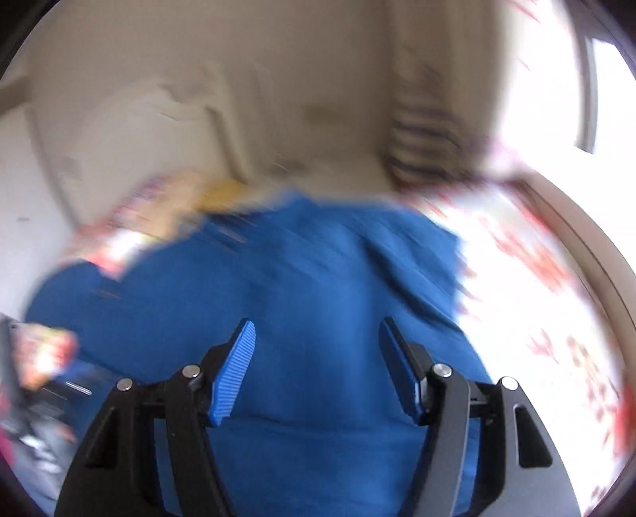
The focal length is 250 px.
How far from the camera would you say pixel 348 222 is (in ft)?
0.911

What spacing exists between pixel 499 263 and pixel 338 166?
27.96 inches

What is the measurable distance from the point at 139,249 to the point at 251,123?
2.321ft

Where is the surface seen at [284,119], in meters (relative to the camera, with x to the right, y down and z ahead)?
(-0.134, -0.568, 0.861)

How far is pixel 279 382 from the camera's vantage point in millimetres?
158

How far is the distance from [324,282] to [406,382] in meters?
0.152

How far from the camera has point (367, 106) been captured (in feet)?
2.645

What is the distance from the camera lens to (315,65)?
70.1 cm

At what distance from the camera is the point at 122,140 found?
854mm

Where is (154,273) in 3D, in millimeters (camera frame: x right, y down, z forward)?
(-235, 17, 298)

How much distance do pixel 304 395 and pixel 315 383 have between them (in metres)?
0.011

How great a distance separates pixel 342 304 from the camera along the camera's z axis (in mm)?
199

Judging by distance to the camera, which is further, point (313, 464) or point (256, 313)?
point (256, 313)

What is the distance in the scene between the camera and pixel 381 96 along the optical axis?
77.2 centimetres

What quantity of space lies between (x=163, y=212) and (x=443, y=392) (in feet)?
3.114

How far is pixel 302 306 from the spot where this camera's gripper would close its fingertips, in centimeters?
8.0

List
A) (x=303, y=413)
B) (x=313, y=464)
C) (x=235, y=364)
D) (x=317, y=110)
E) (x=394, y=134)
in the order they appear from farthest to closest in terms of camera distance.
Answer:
1. (x=317, y=110)
2. (x=394, y=134)
3. (x=303, y=413)
4. (x=313, y=464)
5. (x=235, y=364)

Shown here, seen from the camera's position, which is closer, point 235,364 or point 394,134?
point 235,364

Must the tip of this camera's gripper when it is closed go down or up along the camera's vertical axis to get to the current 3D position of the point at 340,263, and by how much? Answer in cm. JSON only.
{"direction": "up", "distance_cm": 3.5}

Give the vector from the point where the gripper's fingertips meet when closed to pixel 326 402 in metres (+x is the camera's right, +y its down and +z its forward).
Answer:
(0.005, 0.054, 0.011)

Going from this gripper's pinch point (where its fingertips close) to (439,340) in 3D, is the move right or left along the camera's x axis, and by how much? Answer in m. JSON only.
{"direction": "right", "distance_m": 0.082}

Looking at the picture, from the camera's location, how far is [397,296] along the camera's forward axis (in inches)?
7.44

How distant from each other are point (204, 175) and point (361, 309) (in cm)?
109.9

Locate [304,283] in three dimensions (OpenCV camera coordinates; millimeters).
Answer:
(-12, 20, 228)

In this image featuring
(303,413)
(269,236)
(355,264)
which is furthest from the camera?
(269,236)

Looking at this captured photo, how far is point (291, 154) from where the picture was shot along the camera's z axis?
95.6cm

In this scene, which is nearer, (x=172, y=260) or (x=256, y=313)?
(x=256, y=313)
